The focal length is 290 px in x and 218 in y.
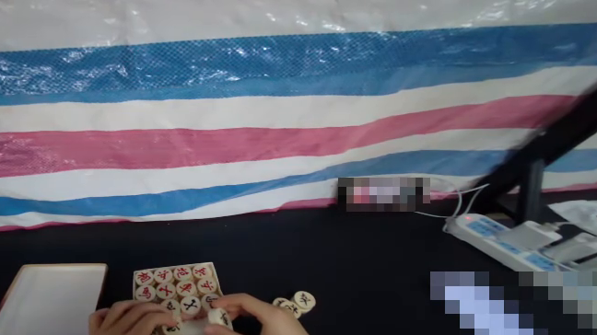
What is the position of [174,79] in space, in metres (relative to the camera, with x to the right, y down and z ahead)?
(-0.111, -0.109, 0.250)

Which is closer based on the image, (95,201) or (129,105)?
(129,105)

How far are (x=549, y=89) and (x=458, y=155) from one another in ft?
0.53

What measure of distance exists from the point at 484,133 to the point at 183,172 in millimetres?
497

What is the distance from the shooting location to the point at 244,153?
395mm

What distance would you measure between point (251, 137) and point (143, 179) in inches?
6.43

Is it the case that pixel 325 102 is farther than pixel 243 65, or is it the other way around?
pixel 325 102

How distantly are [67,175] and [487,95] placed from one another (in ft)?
1.90

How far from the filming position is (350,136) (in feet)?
1.46

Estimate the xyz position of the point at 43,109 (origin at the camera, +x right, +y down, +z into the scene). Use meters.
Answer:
(-0.268, -0.086, 0.242)

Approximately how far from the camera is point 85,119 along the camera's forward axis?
272 mm

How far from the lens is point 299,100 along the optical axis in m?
0.35

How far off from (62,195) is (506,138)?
715mm

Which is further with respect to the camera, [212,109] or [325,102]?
[325,102]

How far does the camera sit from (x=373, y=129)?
1.504ft

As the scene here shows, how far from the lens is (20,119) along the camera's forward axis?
0.24 metres

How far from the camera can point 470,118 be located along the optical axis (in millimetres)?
565

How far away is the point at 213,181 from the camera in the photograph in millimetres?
406

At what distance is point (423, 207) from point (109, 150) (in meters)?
0.64

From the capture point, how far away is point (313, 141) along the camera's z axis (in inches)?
16.71

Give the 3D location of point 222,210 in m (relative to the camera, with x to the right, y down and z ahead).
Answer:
(-0.132, 0.104, 0.515)
